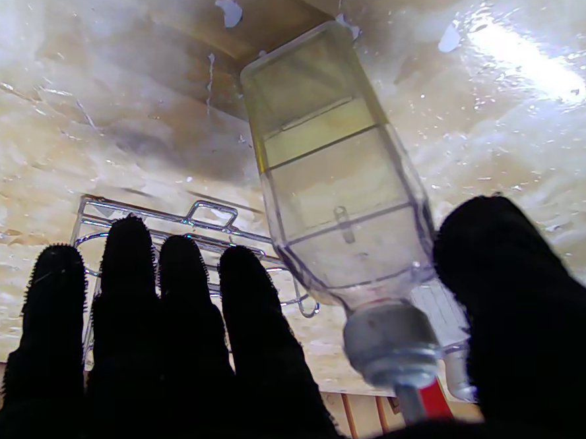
Q1. What's the distance to the surface at (498, 57) from the camera position? Round it.
A1. 0.18 m.

Q2. Give me the depth of the surface at (18, 66). Round it.
A2. 0.14 m.

Q3. Which is more close to camera, the surface at (12, 87) or the surface at (18, 281)?
A3. The surface at (12, 87).

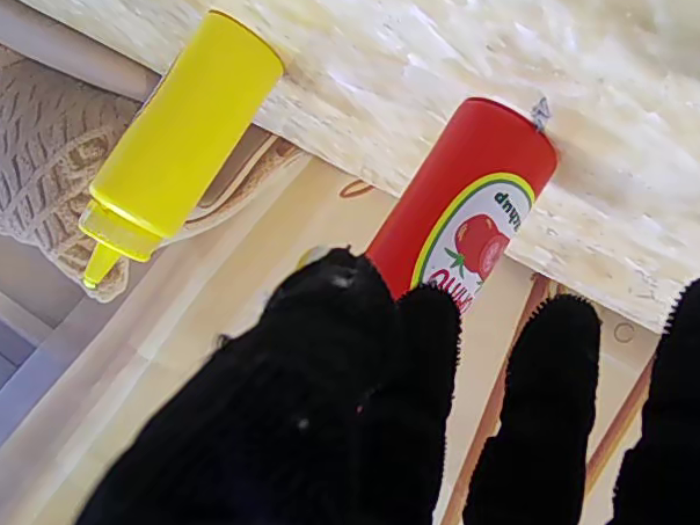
Q4. What's the distance to the surface at (131, 103) from the camera position? Round it.
A4. 0.65 m.

Q5. Give me the depth of the yellow squeeze bottle at (181, 139). Round it.
A5. 0.35 m.

Q6. Which is more close to camera, the red ketchup bottle at (468, 210) or the surface at (233, 28)?
A6. The red ketchup bottle at (468, 210).

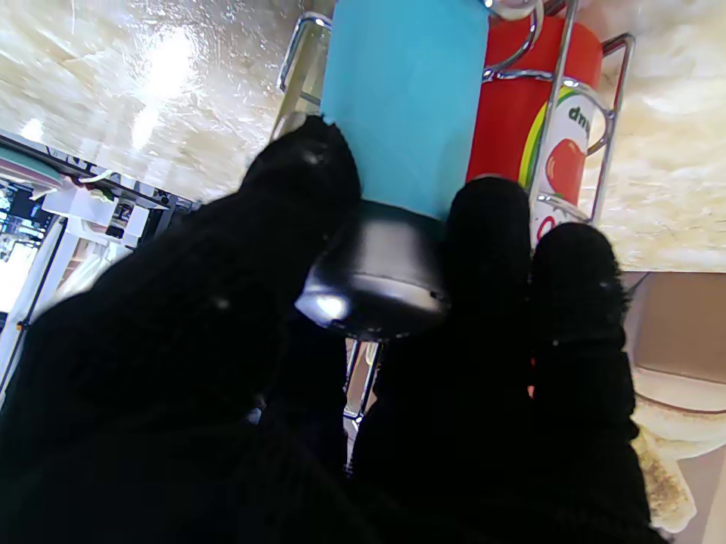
Q7. What's the distance to the red ketchup bottle at (536, 113) from the camera position? Round it.
A7. 0.13 m.

Q8. Give me the depth of the surface at (593, 319). Round it.
A8. 0.10 m.

Q9. Which is more close to camera, the surface at (323, 213) or the teal seasoning bottle at (405, 99)?
A9. The surface at (323, 213).

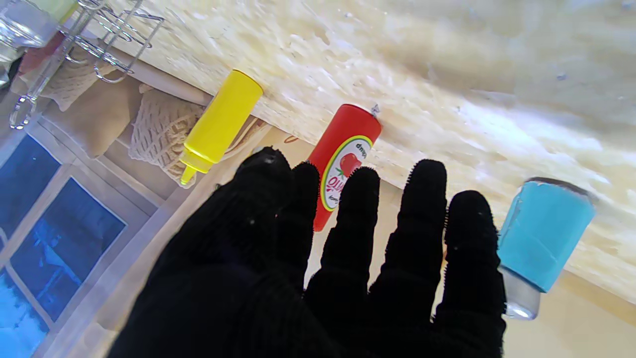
Q10. What's the distance to the red bottle at (348, 144) from the camera position? Round it.
A10. 0.24 m.

Q11. Give me the depth of the surface at (337, 160). Round it.
A11. 0.24 m.

Q12. Which is more close to camera, the surface at (210, 76) or the surface at (579, 257)?
A12. The surface at (579, 257).

